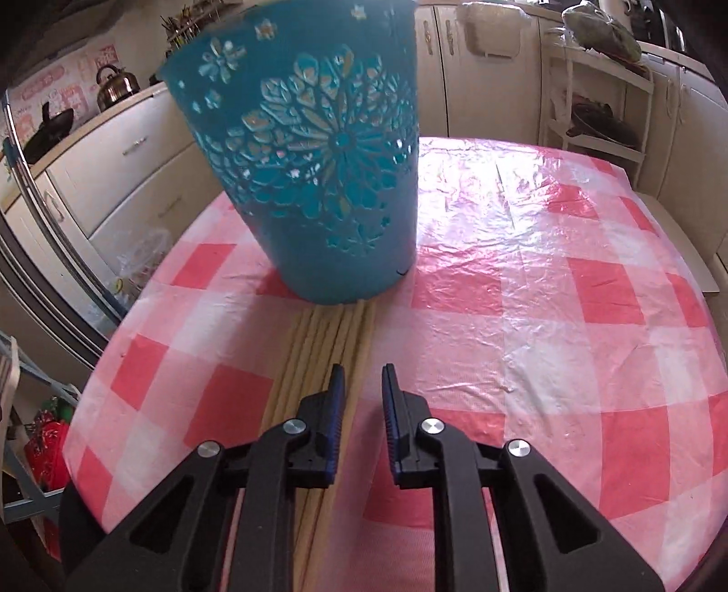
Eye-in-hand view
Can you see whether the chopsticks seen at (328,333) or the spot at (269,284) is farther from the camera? the spot at (269,284)
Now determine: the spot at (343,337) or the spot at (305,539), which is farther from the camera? the spot at (343,337)
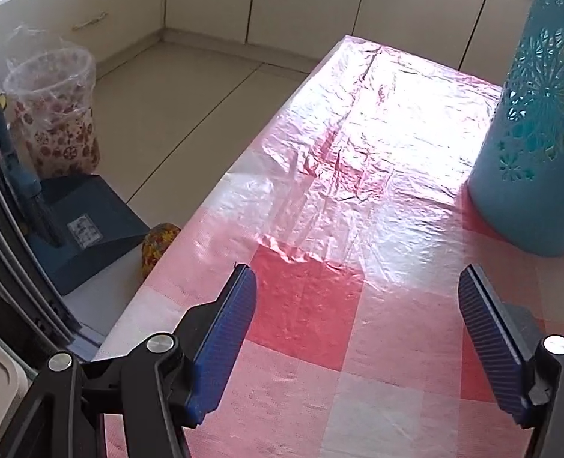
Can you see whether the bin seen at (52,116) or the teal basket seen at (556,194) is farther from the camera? the bin
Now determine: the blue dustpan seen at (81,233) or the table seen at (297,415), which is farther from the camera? the blue dustpan
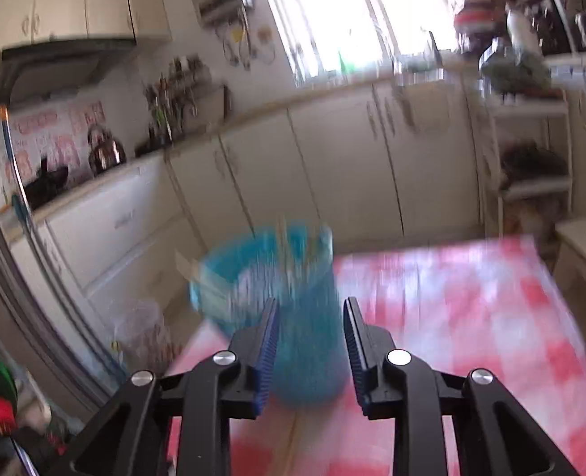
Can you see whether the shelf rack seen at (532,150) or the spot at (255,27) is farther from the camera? the spot at (255,27)
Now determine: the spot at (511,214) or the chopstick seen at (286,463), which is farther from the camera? the spot at (511,214)
